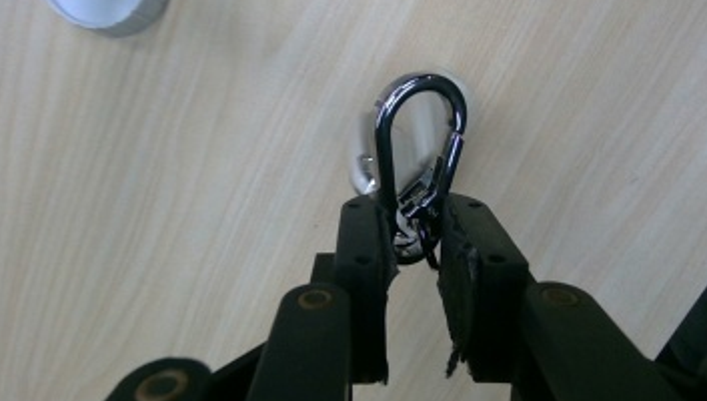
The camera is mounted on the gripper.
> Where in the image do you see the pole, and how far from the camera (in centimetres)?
Pole not visible
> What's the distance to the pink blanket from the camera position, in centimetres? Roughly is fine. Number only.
Pink blanket not visible
> Where in the image do you see the silver carabiner, and how far from the camera (in centimetres)?
(419, 143), 20 cm
